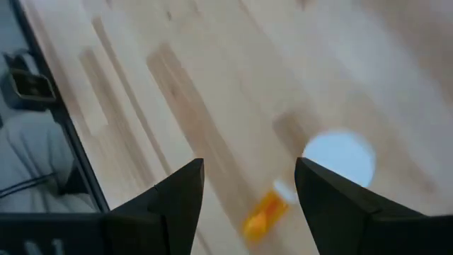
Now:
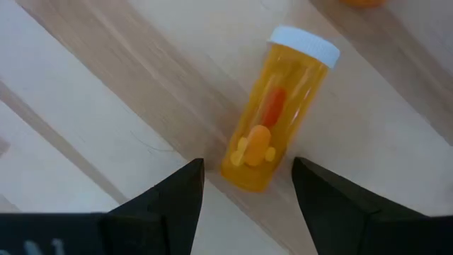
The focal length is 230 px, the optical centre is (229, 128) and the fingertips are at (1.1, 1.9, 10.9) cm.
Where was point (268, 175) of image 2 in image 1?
[268, 228]
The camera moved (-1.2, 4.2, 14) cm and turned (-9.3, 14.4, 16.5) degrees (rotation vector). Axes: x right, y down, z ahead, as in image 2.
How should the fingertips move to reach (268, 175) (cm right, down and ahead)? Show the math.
In image 1: (268, 228)
Lens distortion: too large to triangulate
Estimated depth ≈ 9.6 cm
Right of the camera = (x − centre x) × depth / focal length = (268 − 229) × 9.6 / 230 = 1.6 cm
Down from the camera = (y − centre y) × depth / focal length = (175 − 128) × 9.6 / 230 = 2.0 cm
Offset = (right, down, depth) − fingertips = (1.6, 2.0, 9.6) − (1.1, 1.9, 10.9) = (0.5, 0.1, -1.3) cm
If I closed now, would that point be between the fingertips? yes
